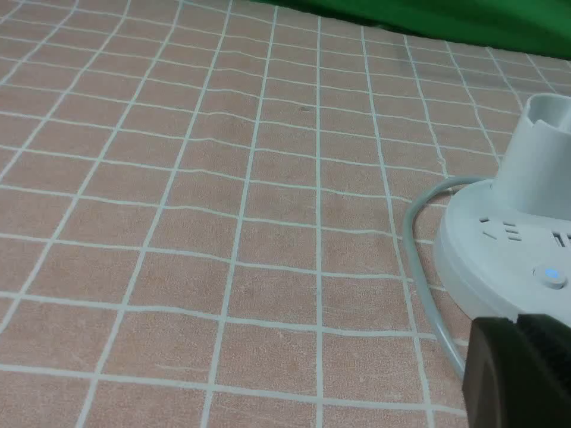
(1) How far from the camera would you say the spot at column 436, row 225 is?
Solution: The camera is 371 mm from the spot at column 436, row 225.
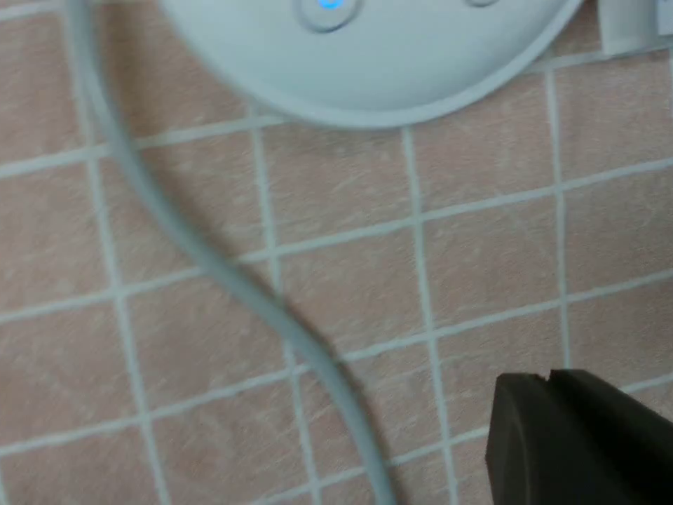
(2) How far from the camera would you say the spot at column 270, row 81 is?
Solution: The camera is 181 mm from the spot at column 270, row 81.
